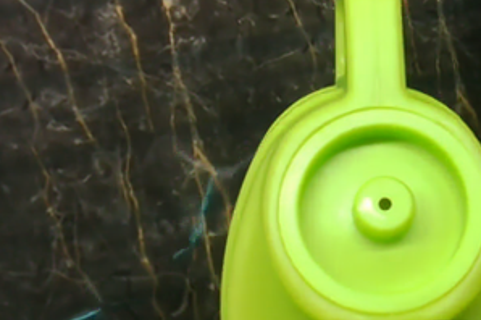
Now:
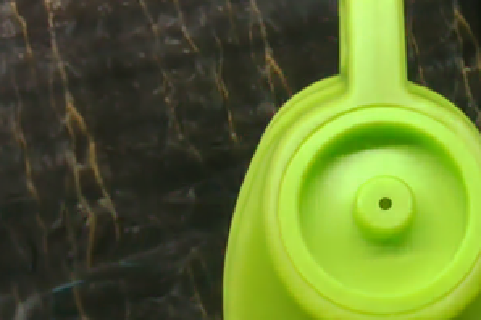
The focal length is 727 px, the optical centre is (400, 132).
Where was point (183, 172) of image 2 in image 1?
[80, 310]
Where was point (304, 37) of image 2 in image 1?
[253, 127]
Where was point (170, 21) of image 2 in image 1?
[63, 100]
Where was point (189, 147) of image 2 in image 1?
[89, 277]
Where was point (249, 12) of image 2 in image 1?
[177, 89]
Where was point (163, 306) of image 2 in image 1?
out of view
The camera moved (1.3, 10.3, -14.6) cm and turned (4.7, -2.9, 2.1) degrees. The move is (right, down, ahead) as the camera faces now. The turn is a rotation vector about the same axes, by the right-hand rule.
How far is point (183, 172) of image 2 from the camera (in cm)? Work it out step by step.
Same point in image 1: (80, 310)
Lens distortion: small
Corrected for the turn = (80, 310) rotated by (-4.7, 2.9, -2.1) degrees = (124, 381)
Shift in y = 381 − 172 = 209 px
Pixels from centre = 381 − 132 = 249 px
Depth = (focal length × move down − pixels from centre × move ahead) / shift = (727 × 10.3 − 249 × (-14.6)) / 209 = (7488.1 − (-3635.4)) / 209 = 11123.5 / 209 = 53.2 cm
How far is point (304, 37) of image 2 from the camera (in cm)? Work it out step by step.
Same point in image 1: (253, 127)
Lens distortion: small
Corrected for the turn = (253, 127) rotated by (-4.7, 2.9, -2.1) degrees = (292, 191)
Shift in y = 191 − 37 = 154 px
Pixels from centre = 191 − 132 = 59 px
Depth = (focal length × move down − pixels from centre × move ahead) / shift = (727 × 10.3 − 59 × (-14.6)) / 154 = (7488.1 − (-861.4)) / 154 = 8349.5 / 154 = 54.2 cm
